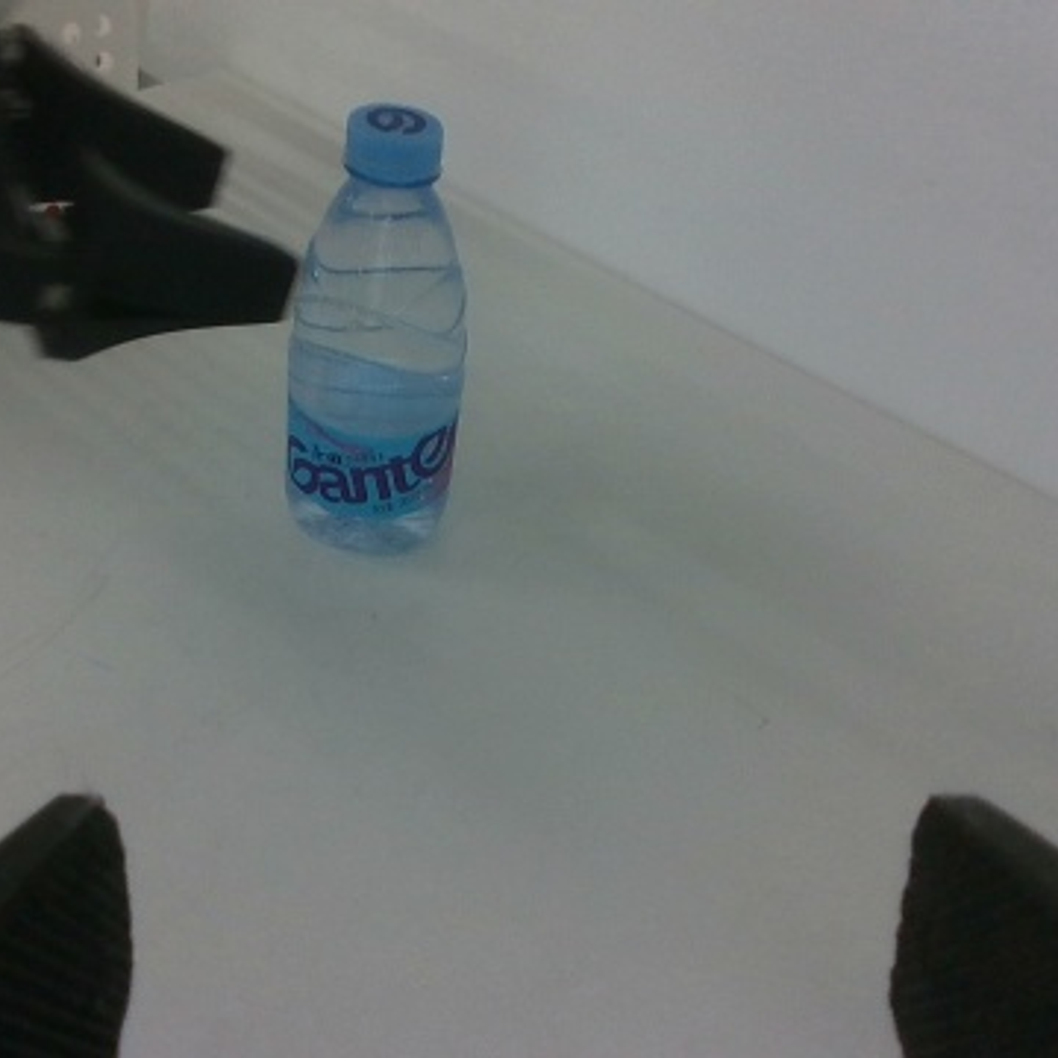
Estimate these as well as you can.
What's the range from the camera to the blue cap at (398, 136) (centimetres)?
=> 41.3
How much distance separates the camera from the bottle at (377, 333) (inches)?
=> 17.9
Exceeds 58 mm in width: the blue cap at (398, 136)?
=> No.
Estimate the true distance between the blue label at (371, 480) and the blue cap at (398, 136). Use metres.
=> 0.131
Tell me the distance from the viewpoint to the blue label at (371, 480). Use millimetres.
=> 492
